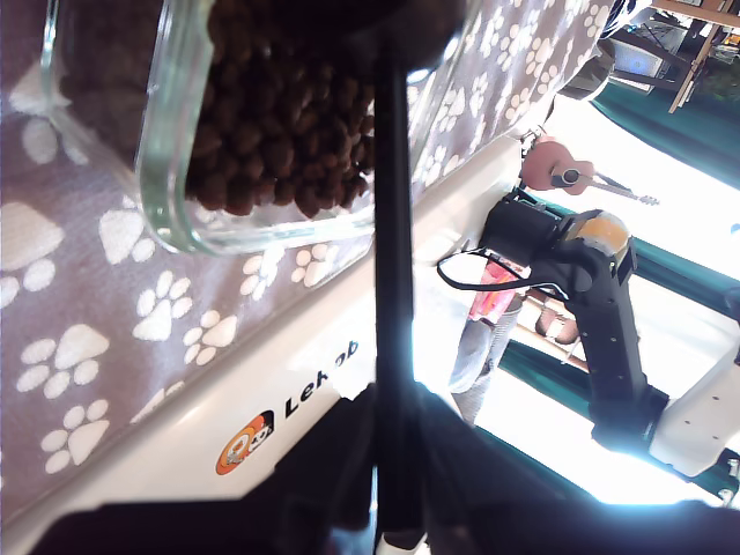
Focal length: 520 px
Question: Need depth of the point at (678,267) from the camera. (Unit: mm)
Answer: approximately 3682 millimeters

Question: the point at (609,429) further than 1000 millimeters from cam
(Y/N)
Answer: N

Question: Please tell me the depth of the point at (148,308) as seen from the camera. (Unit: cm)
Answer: approximately 21.1 centimeters

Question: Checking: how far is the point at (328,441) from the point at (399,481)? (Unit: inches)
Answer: approximately 0.6 inches

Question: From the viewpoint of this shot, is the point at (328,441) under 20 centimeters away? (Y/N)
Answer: Y

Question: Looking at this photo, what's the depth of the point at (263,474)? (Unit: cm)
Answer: approximately 36.5 centimeters

